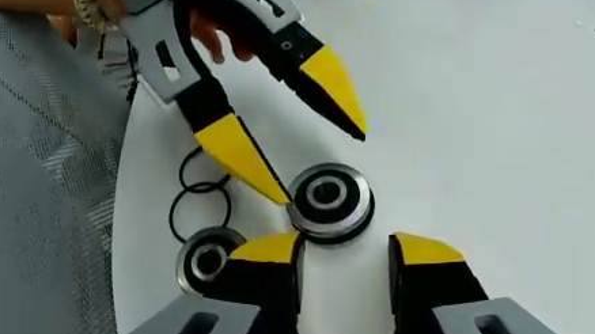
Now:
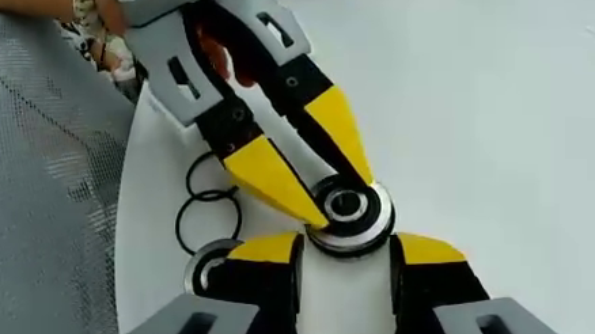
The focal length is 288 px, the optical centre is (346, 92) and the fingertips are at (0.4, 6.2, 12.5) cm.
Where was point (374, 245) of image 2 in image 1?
[355, 232]
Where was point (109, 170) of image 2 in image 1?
[107, 168]
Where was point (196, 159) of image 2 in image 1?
[189, 153]
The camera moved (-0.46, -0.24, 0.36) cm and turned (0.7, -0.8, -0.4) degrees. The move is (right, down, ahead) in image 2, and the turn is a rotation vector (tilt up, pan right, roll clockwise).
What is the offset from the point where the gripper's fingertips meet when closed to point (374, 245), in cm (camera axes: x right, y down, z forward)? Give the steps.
Match in image 1: (355, 232)
Lens distortion: too large to triangulate
Depth ≈ 11.2 cm
Right of the camera ≈ 1.2 cm
Down from the camera ≈ 6.7 cm
Offset = (right, down, depth) - fingertips = (1.2, 6.7, 11.2) - (0.4, 6.2, 12.5) = (0.8, 0.5, -1.3) cm
Would closing now pinch that exact spot? yes
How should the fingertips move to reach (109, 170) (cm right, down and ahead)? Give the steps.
Match in image 1: (107, 168)
Lens distortion: too large to triangulate
Depth ≈ 17.6 cm
Right of the camera ≈ -20.2 cm
Down from the camera ≈ 6.7 cm
Offset = (right, down, depth) - fingertips = (-20.2, 6.7, 17.6) - (0.4, 6.2, 12.5) = (-20.6, 0.5, 5.1) cm
Would closing now pinch that exact spot? no
